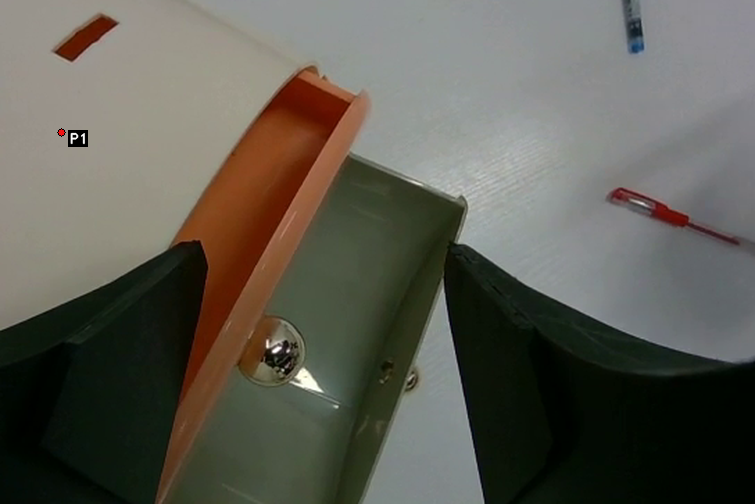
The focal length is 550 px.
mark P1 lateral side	left
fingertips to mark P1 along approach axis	2.4 cm
